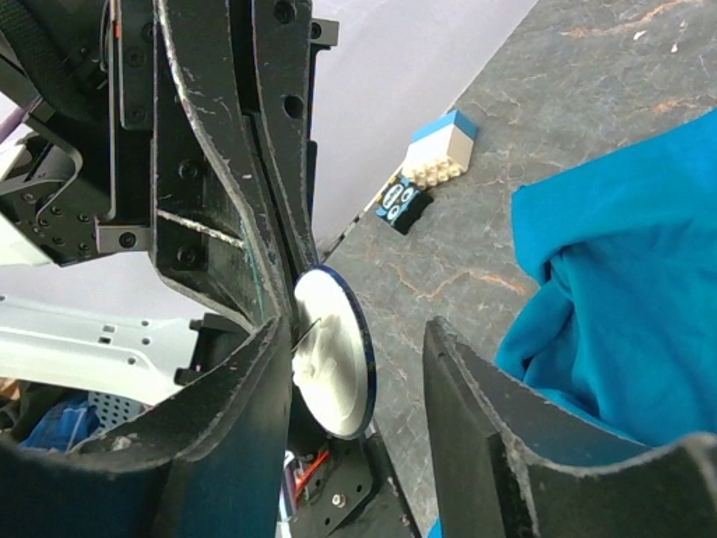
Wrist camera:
Prompt: Please tell me the depth of the small white round disc as seen from the camera. Measure in m.
Response: 0.145m

Prompt: In the left-right direction, how far is the small white round disc from the fingers, in m?
Response: 0.005m to the left

